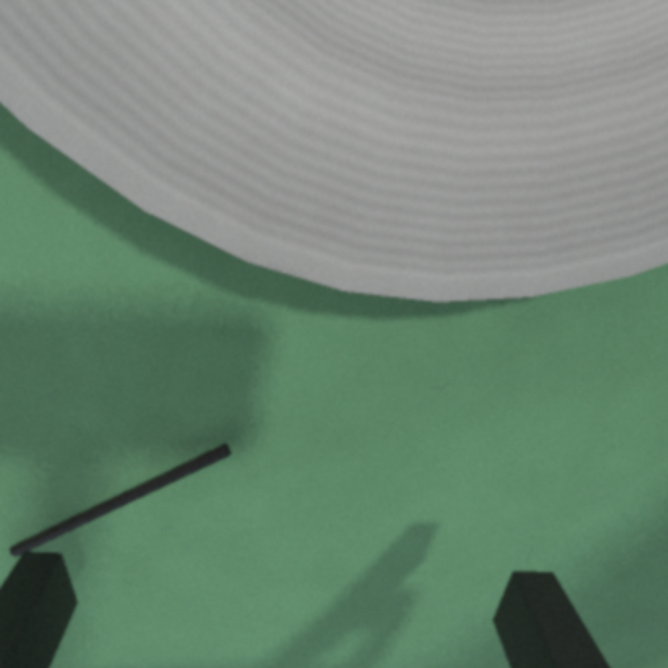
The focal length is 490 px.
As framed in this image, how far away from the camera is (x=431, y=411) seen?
110 mm

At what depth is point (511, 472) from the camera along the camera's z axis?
0.413ft

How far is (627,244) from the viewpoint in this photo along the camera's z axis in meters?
0.08

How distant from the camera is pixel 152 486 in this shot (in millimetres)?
103

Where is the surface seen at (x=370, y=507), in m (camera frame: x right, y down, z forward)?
(0.009, 0.046, 0.124)

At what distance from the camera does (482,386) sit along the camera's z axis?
109 mm

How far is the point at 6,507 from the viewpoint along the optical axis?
0.10 m

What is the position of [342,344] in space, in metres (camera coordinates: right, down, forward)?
(0.001, 0.003, 0.097)

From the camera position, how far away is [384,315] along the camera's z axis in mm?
95

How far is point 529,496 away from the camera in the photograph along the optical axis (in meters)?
0.13

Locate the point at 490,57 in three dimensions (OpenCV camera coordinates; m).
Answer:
(0.018, -0.033, 0.070)

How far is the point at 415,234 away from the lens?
2.85 inches
